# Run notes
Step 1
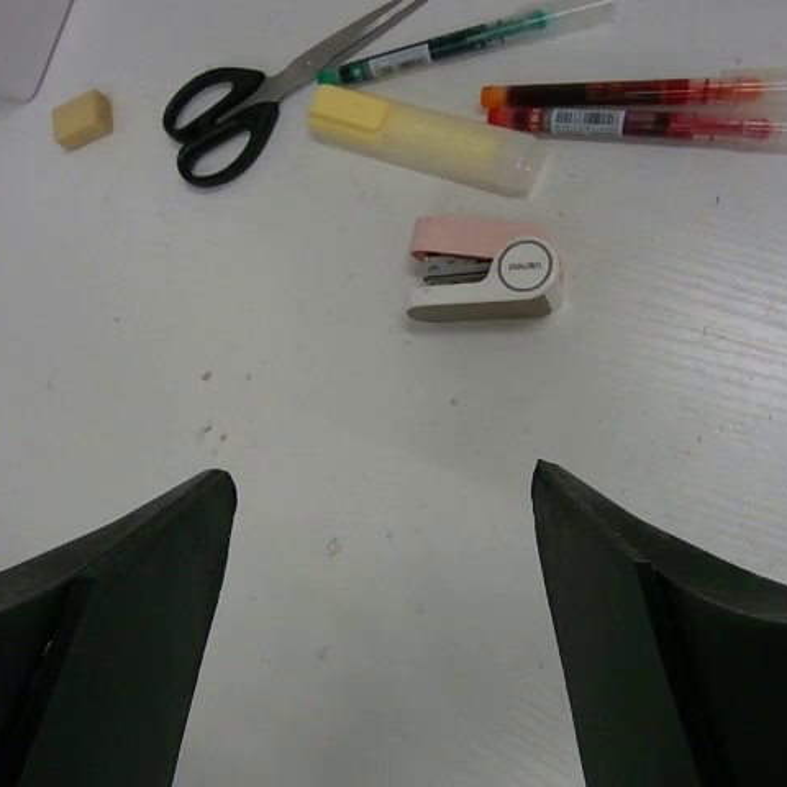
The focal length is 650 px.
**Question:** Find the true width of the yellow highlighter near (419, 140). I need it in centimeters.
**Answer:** 2.7 centimeters

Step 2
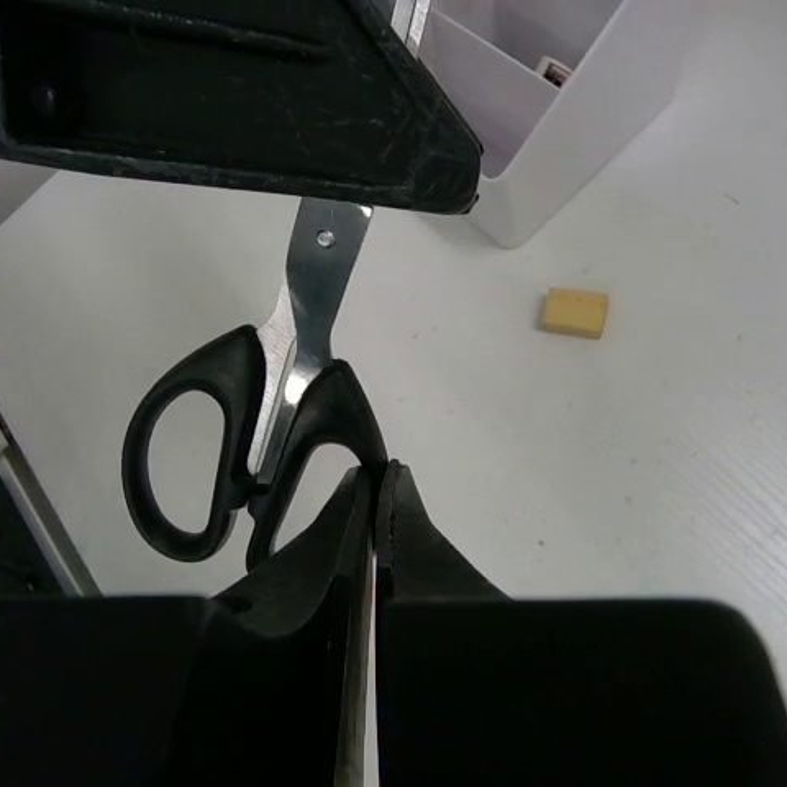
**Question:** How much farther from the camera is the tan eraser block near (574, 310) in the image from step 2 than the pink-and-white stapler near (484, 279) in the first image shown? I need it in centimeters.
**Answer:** 9.2 centimeters

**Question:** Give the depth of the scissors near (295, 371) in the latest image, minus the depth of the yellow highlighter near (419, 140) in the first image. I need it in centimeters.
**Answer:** -14.4 centimeters

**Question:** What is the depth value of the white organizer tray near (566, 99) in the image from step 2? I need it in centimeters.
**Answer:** 30.1 centimeters

